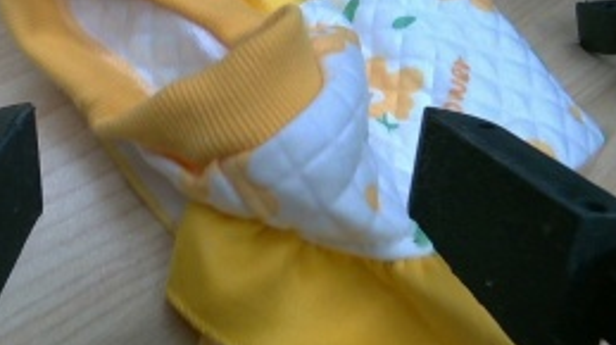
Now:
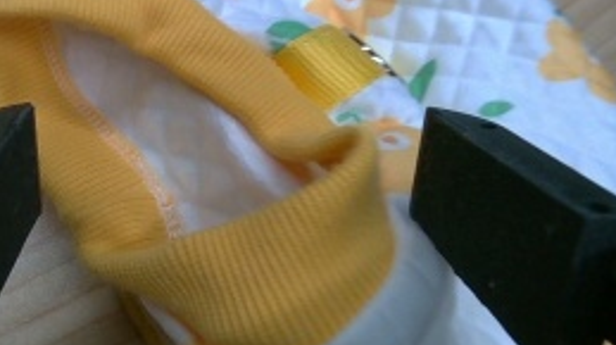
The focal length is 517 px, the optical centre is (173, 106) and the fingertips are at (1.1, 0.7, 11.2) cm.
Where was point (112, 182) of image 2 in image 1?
[114, 83]
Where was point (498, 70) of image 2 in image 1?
out of view
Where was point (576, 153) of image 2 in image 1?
[464, 48]
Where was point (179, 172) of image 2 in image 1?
[164, 77]
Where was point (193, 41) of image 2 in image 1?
out of view
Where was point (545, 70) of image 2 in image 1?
out of view
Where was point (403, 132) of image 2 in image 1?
[331, 28]
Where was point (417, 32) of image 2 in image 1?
out of view
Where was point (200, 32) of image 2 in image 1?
out of view
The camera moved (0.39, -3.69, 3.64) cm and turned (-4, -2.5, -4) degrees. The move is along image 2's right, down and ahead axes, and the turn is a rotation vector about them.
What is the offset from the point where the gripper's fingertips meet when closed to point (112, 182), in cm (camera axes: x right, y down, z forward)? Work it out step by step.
Same point in image 1: (114, 83)
Lens distortion: small
Without the rotation = (114, 83) rotated by (4, 2.5, 4) degrees = (139, 44)
Parallax in y = 44 - 182 = -138 px
Pixels from centre = 44 - 106 = -62 px
Depth = (focal length · move down - pixels from centre · move ahead) / parallax = (517 · (-3.69) - (-62) · 3.64) / (-138) = (-1907.73 - (-225.68)) / (-138) = -1682.05 / (-138) = 12.2 cm
Right of the camera = (x - centre x) · depth / focal length = (112 - 173) · 12.2 / 517 = -1.4 cm
Down from the camera = (y - centre y) · depth / focal length = (182 - 106) · 12.2 / 517 = 1.8 cm
Offset = (right, down, depth) - fingertips = (-1.4, 1.8, 12.2) - (1.1, 0.7, 11.2) = (-2.5, 1.1, 1.0) cm
Between the fingers? maybe
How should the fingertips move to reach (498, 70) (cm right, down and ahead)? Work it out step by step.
Same point in image 1: out of view, so can't triangulate
Estimated depth ≈ 14.4 cm
Right of the camera = (x - centre x) · depth / focal length = (498 - 173) · 14.4 / 517 = 9.1 cm
Down from the camera = (y - centre y) · depth / focal length = (70 - 106) · 14.4 / 517 = -1.0 cm
Offset = (right, down, depth) - fingertips = (9.1, -1.0, 14.4) - (1.1, 0.7, 11.2) = (8.0, -1.7, 3.2) cm
Between the fingers? no
